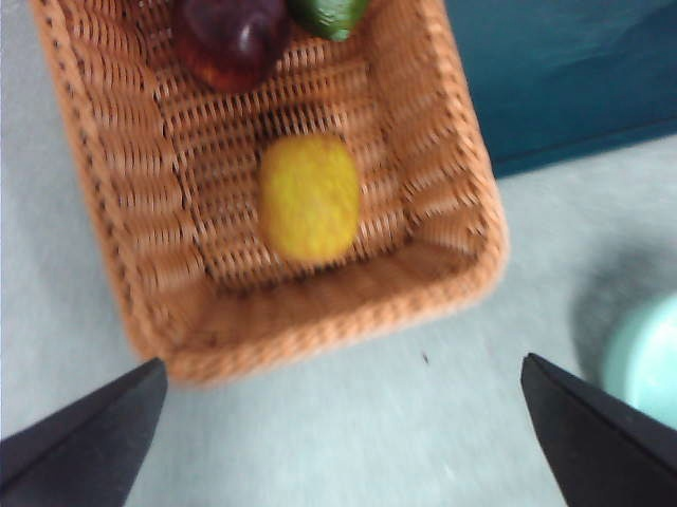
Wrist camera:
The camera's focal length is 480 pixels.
Operator: distance camera point <335, 130>
a. 300 mm b. 607 mm
Robot: a. 300 mm
Operator: What distance is there between the wicker basket at pixel <138, 210> and point <443, 161>?
a. 765 mm b. 354 mm c. 163 mm d. 76 mm
Robot: c. 163 mm
Operator: Give an estimate of the distance between point <7, 211> and point <335, 130>.
a. 105 mm b. 198 mm
Robot: b. 198 mm
Operator: Which one is farther, camera-wise: point <373, 452> or the wicker basket at pixel <138, 210>?
a. the wicker basket at pixel <138, 210> b. point <373, 452>
Robot: b. point <373, 452>
Operator: Please compare the yellowish fruit at pixel <309, 198> and point <221, 293> and say which is nearer to the camera.
a. the yellowish fruit at pixel <309, 198> b. point <221, 293>
Robot: a. the yellowish fruit at pixel <309, 198>
